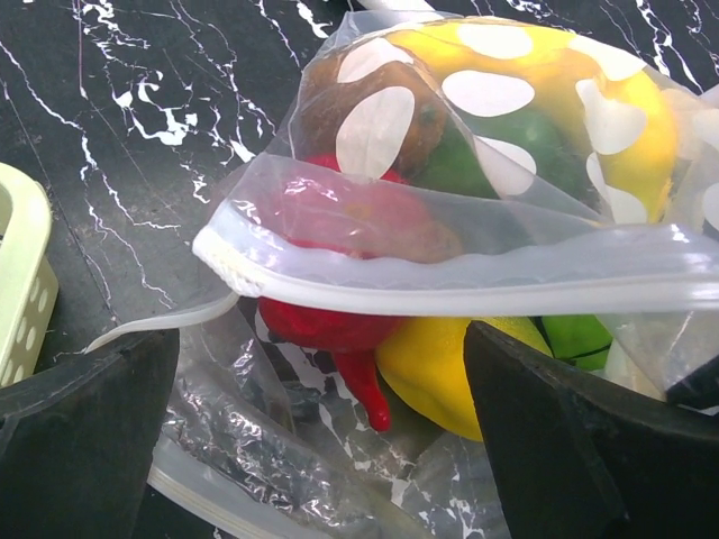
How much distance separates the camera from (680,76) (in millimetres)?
416

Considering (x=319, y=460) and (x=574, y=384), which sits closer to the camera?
(x=574, y=384)

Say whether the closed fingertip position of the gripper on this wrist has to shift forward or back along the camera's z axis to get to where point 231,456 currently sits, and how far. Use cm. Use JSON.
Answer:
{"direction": "forward", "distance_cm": 4.7}

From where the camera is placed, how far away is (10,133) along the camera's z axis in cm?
21.5

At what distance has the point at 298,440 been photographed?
21.2cm

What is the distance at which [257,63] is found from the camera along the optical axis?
27.5 cm

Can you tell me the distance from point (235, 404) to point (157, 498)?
4.7 centimetres

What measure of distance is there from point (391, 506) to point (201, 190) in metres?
0.175

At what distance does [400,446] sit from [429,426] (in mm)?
18

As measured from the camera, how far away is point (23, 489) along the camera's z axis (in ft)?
0.234

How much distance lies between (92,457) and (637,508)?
9.6 centimetres

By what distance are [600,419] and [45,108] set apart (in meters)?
0.260

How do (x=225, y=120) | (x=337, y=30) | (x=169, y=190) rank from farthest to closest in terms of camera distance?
(x=337, y=30), (x=225, y=120), (x=169, y=190)

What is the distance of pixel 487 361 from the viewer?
0.434 feet

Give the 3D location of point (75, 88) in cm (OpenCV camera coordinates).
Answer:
(-14.2, -9.1, 23.3)

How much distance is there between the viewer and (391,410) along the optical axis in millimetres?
235

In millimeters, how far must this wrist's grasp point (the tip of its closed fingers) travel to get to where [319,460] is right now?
92

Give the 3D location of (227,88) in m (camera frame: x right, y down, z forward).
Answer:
(-0.073, -0.100, 0.263)

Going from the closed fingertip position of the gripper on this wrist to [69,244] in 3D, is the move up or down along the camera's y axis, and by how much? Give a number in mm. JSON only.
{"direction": "up", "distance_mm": 31}

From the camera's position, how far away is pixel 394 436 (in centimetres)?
23.2

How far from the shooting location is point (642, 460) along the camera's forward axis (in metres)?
0.069

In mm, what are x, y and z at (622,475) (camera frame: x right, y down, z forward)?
(39, 31, 74)

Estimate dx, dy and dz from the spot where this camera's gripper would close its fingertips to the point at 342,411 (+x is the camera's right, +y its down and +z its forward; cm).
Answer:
(0.4, 4.7, 7.8)

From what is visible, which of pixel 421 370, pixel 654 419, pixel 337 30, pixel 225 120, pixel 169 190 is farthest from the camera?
pixel 337 30

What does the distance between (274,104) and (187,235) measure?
0.304 ft

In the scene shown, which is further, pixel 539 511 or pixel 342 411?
pixel 342 411
